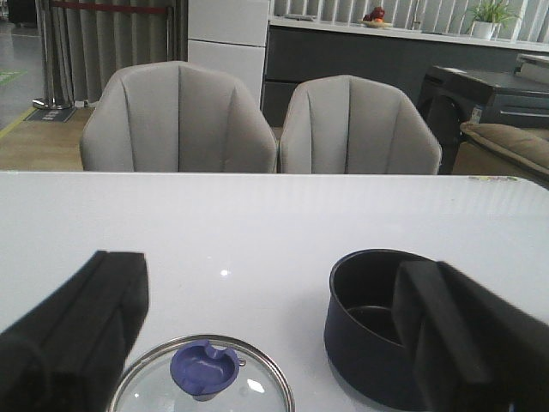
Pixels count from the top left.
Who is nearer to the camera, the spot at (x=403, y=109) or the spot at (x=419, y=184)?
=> the spot at (x=419, y=184)
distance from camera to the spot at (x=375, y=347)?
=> 393 mm
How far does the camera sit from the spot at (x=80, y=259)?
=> 591 mm
